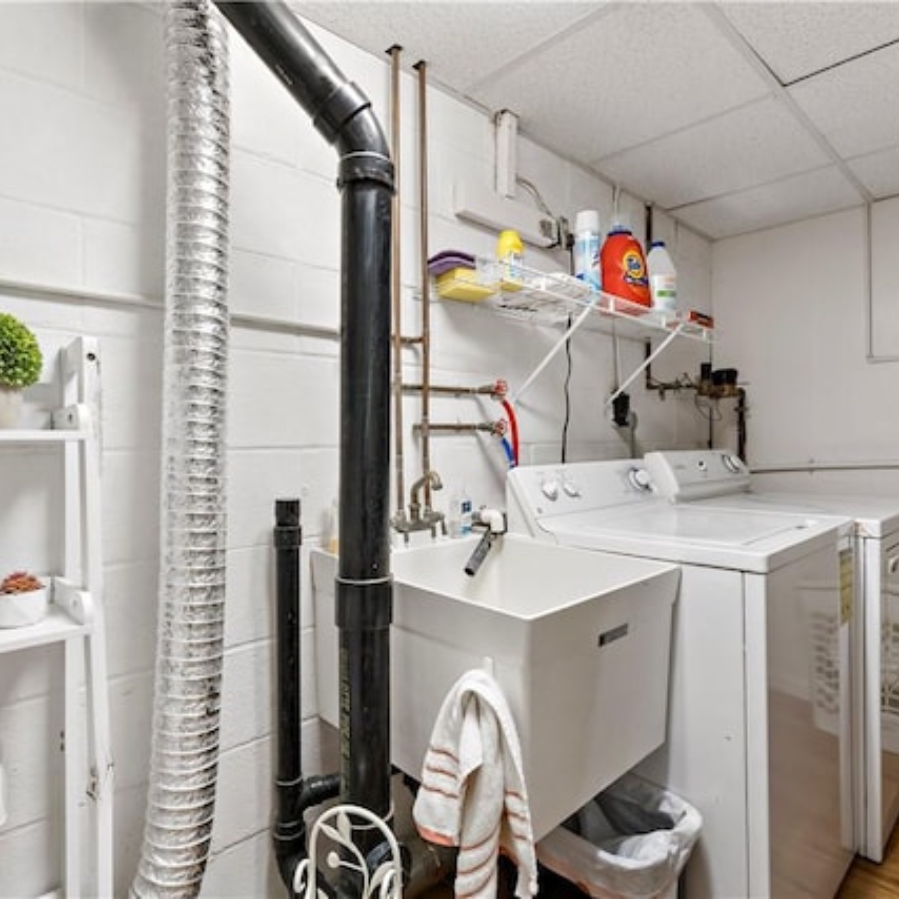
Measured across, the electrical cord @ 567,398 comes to one centimetre.
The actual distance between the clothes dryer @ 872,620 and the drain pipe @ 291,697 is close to one hundred thirty-five centimetres.
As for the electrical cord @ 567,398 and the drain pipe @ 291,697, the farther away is the electrical cord.
